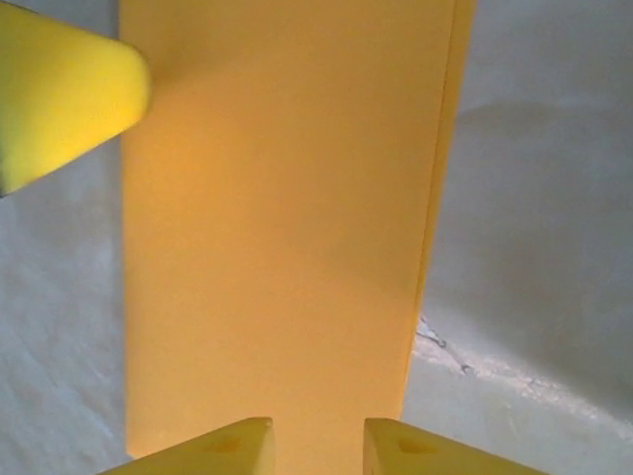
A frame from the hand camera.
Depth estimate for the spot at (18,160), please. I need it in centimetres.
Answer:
9.9 cm.
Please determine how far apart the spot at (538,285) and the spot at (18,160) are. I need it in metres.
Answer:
0.101 m.
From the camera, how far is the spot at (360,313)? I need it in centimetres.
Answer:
12.8 cm.
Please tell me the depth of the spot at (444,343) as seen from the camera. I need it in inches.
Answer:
4.6 in.
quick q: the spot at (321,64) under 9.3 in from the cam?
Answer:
Yes.
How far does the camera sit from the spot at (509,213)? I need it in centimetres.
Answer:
10.4 cm.
